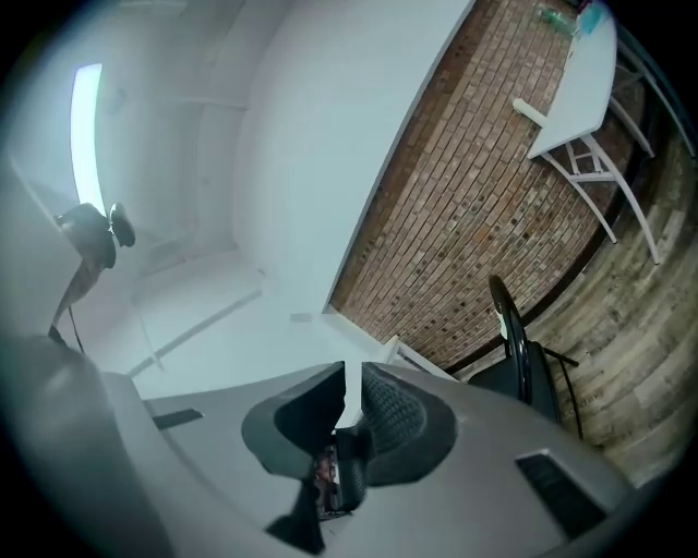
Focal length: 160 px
- camera range to the surface at [335, 292] (centimeters): 160.0
- distance the surface at [288, 153] to the surface at [369, 315] (centimeters): 153.4
- range to the surface at [369, 315] (centimeters): 150.0
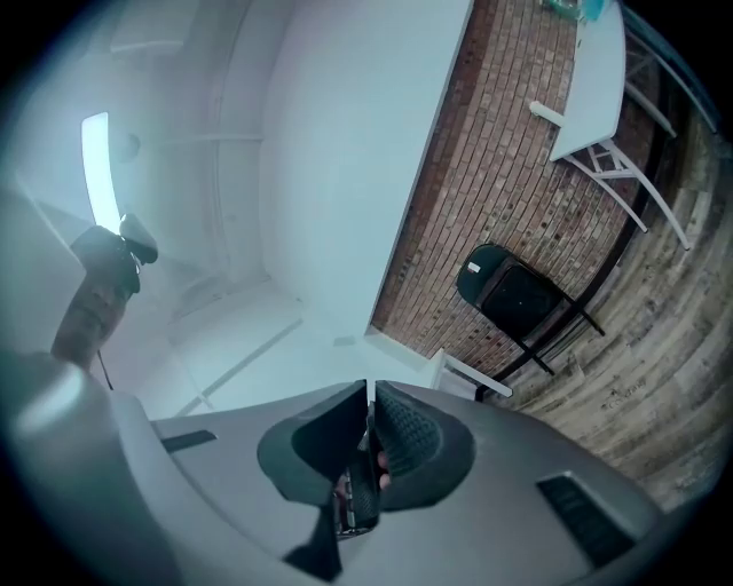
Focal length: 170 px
- camera range to the surface at [407, 322] (centimeters): 155.0
- distance the surface at [441, 333] to the surface at [488, 275] (centimeters): 65.2
- range to the surface at [384, 315] (centimeters): 165.7
